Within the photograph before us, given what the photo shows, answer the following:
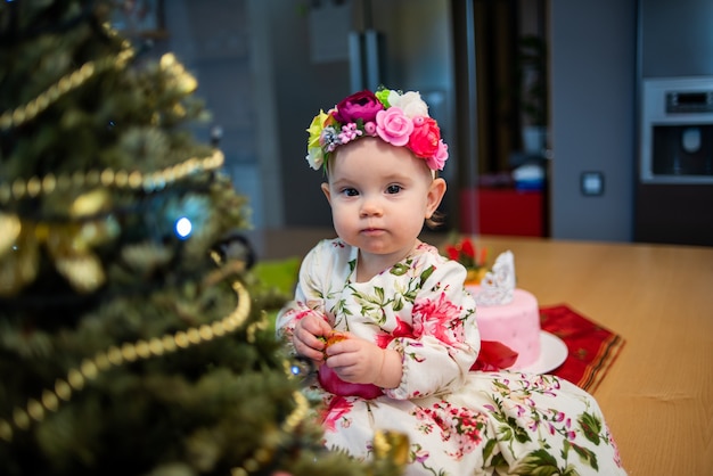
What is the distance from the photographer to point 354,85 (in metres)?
2.53

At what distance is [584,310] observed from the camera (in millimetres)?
1568

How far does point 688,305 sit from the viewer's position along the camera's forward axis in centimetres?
152

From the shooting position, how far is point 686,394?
1106mm

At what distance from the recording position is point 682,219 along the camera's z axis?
1.84m

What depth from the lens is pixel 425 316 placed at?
2.85ft

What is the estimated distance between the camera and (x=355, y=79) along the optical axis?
252cm

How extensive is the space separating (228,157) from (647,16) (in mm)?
1923

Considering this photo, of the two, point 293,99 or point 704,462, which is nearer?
point 704,462

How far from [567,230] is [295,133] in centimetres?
116

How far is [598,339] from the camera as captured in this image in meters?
1.35

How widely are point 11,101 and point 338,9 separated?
223 centimetres

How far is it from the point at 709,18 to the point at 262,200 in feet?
6.63

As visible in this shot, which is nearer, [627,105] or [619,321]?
[619,321]

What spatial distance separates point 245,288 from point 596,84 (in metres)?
2.22

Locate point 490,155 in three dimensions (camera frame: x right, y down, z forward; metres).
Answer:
(0.74, -0.46, 3.76)

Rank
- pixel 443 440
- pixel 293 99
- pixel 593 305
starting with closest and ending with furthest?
pixel 443 440, pixel 593 305, pixel 293 99

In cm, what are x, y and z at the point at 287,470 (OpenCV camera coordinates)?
(-6, 19, 55)

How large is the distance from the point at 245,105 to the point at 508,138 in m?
1.50

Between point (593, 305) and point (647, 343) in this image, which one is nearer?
point (647, 343)

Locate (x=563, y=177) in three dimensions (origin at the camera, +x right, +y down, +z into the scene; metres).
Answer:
(0.78, -0.23, 2.56)

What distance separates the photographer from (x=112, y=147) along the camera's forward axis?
1.65ft

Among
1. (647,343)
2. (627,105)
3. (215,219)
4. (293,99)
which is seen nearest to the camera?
(215,219)
